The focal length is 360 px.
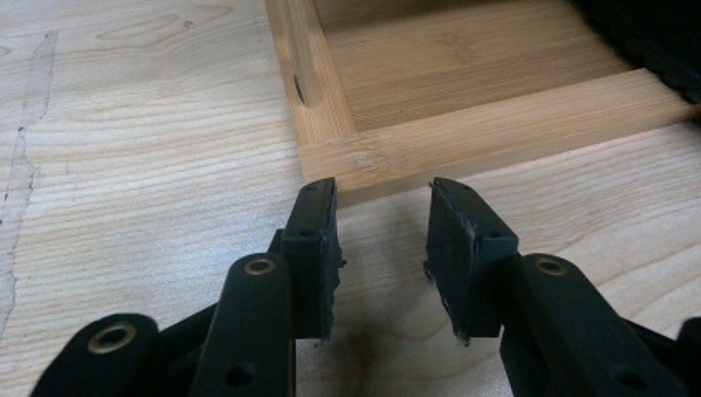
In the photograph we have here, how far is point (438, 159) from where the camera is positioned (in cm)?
11.5

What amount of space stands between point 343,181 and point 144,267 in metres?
0.067

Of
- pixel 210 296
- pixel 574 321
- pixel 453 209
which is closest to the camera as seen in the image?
pixel 574 321

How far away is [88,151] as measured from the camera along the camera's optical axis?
13.3cm

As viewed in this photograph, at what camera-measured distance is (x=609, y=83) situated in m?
0.125

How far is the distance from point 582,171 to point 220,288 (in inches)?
4.85

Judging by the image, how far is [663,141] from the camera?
0.408 feet

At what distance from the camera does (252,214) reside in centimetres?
11.8

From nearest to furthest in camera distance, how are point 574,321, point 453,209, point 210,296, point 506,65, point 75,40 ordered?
point 574,321 < point 453,209 < point 210,296 < point 506,65 < point 75,40

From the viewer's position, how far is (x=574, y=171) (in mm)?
120

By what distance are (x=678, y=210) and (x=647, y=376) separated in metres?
0.095

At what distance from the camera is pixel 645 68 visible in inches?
5.02

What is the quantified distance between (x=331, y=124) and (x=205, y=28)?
0.088 meters

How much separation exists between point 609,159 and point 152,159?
0.160 meters

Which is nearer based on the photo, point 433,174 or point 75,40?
point 433,174

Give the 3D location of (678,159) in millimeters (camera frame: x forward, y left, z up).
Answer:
(121, -111, 13)

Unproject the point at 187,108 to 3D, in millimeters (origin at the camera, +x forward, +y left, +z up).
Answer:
(140, 64, 36)

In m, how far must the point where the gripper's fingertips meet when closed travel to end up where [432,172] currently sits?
0.023

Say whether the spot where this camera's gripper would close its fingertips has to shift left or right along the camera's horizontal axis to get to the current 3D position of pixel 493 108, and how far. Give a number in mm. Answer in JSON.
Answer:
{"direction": "right", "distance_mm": 39}

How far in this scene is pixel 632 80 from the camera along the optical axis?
125mm

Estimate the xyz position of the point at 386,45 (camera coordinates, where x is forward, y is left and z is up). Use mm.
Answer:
(147, -15, 63)

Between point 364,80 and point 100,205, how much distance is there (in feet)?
0.341

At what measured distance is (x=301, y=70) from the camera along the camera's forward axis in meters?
0.115

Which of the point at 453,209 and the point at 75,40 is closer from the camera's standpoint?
the point at 453,209

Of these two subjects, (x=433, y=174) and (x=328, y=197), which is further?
(x=433, y=174)

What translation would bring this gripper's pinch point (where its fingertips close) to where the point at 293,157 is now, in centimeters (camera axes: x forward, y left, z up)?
(1.4, 3.0, 2.2)

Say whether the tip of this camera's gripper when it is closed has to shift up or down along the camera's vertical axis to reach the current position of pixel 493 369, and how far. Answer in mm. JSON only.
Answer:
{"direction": "down", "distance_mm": 37}
